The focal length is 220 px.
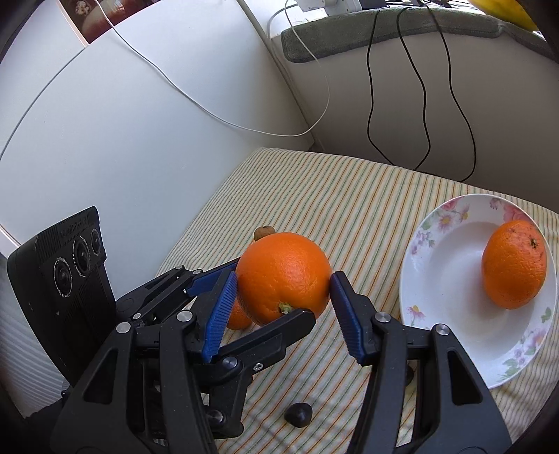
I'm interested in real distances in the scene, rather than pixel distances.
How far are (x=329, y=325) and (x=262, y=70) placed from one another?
477 millimetres

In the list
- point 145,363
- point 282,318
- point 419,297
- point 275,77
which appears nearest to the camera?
point 145,363

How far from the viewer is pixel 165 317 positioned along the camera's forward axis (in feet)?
0.41

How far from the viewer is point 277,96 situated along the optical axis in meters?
0.43

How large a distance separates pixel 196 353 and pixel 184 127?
361 millimetres

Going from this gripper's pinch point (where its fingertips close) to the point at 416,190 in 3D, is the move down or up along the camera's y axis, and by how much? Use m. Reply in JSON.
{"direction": "up", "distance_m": 0.071}

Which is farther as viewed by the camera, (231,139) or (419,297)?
(231,139)

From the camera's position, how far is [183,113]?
0.31m

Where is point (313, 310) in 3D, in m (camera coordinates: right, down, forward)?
(0.018, 0.050, 0.111)

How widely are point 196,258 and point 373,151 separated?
1.355ft

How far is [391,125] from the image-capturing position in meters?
0.34

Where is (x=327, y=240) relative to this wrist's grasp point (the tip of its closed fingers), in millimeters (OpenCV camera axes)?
(51, -15, 106)

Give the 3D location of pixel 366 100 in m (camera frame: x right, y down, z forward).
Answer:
(0.158, -0.223, 0.329)

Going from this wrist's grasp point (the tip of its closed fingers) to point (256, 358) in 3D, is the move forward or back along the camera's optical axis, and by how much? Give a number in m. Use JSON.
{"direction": "back", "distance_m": 0.050}

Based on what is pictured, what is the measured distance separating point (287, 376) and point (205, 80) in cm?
45.1

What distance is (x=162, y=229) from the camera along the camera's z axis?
1.148 ft

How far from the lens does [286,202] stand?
0.972ft

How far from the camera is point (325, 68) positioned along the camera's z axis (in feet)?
1.08

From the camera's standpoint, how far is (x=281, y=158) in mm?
362

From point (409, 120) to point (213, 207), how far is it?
15.21 inches

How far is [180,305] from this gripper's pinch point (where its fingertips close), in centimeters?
8.0

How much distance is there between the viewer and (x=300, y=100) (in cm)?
45.8

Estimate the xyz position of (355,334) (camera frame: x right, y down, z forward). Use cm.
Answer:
(2.9, 4.5, 7.2)

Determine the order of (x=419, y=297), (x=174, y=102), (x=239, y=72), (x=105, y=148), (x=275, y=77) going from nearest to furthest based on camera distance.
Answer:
(x=419, y=297) → (x=105, y=148) → (x=174, y=102) → (x=239, y=72) → (x=275, y=77)

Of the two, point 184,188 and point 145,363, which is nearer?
point 145,363

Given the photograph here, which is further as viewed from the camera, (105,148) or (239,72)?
(239,72)

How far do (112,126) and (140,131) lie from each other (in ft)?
0.17
